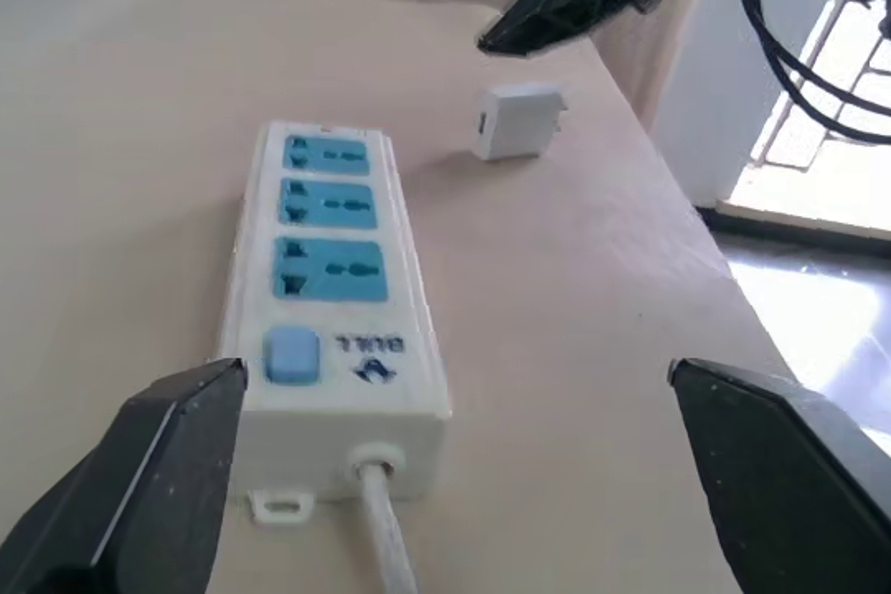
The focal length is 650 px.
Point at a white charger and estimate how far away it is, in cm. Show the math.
Position in the image: (522, 117)
Edge pixels: (519, 84), (519, 155)
Size in pixels = 155 − 84 = 71 px
Real size ≈ 3.7 cm
Depth = focal length × real size / size in pixels = 650 × 3.7 / 71 = 33.9 cm
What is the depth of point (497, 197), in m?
0.315
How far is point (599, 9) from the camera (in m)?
0.216
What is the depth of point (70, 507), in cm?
6.3
